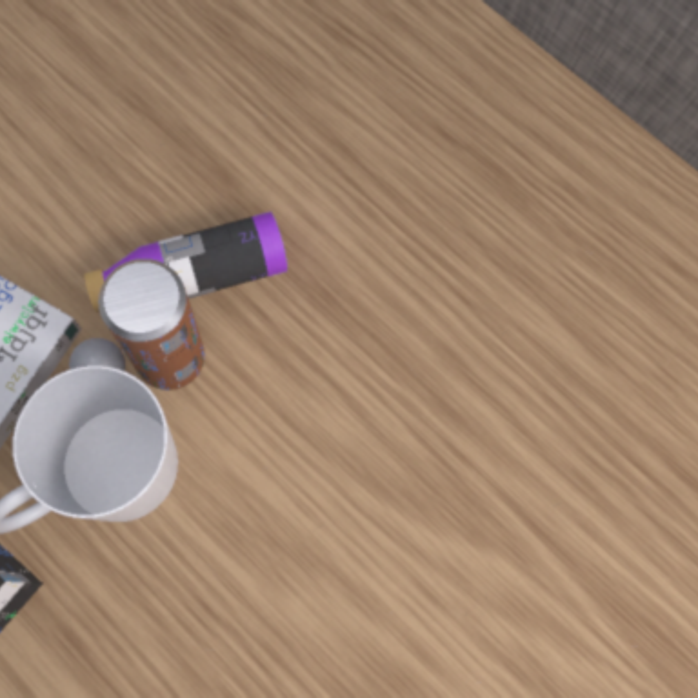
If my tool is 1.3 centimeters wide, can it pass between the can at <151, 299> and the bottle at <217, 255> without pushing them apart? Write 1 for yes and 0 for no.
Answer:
0
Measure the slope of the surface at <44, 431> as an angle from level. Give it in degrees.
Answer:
87
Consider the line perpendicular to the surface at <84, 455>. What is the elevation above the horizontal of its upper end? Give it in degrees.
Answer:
90
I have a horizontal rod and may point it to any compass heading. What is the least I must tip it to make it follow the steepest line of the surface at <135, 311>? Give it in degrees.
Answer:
0
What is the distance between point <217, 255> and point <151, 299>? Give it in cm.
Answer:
11.4
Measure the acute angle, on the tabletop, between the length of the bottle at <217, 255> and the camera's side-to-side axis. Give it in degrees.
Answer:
18
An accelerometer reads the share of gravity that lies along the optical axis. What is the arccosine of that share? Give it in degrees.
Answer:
17
